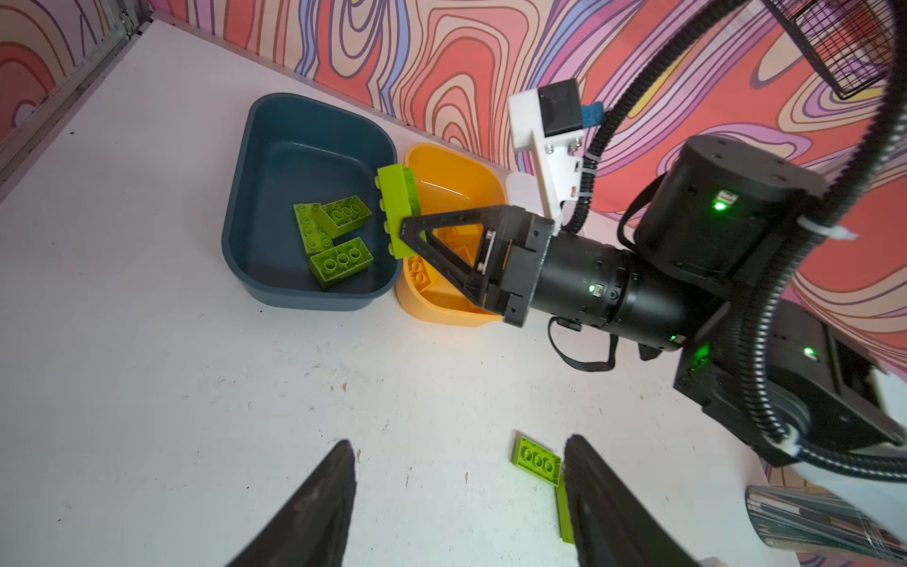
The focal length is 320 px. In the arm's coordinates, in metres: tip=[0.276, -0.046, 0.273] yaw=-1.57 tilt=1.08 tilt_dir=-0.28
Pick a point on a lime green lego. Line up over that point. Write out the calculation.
Lime green lego: pixel (347, 258)
Going straight down, the gripper lands at: (321, 478)
Error right in the picture: about -0.015 m, after correcting for the viewing angle (in raw pixels, the point is right of the landing spot)
Error up in the picture: about 0.206 m
Picture right, in the arm's axes = (cos(yaw), sin(yaw)) = (cos(-1.57), sin(-1.57)) = (0.001, -1.000)
Picture up, in the arm's axes = (-sin(yaw), cos(yaw)) = (1.000, 0.001)
Move = error right * picture right + error up * picture up = -0.015 * (0.001, -1.000) + 0.206 * (1.000, 0.001) = (0.206, 0.015) m
New position = tip + move = (0.276, -0.046) + (0.206, 0.015) = (0.482, -0.031) m
Distance to move = sqrt(0.206^2 + 0.015^2) = 0.207 m
Lined up already (within 0.02 m)? 0.207 >= 0.02, so no
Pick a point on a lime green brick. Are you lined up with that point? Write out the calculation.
Lime green brick: pixel (316, 241)
Going straight down, the gripper lands at: (321, 478)
Error right in the picture: about -0.052 m
Error up in the picture: about 0.223 m
Picture right, in the arm's axes = (cos(yaw), sin(yaw)) = (cos(-1.57), sin(-1.57)) = (0.001, -1.000)
Picture up, in the arm's axes = (-sin(yaw), cos(yaw)) = (1.000, 0.001)
Move = error right * picture right + error up * picture up = -0.052 * (0.001, -1.000) + 0.223 * (1.000, 0.001) = (0.223, 0.052) m
New position = tip + move = (0.276, -0.046) + (0.223, 0.052) = (0.499, 0.006) m
Distance to move = sqrt(0.223^2 + 0.052^2) = 0.229 m
Lined up (within 0.02 m)? 0.229 >= 0.02, so no
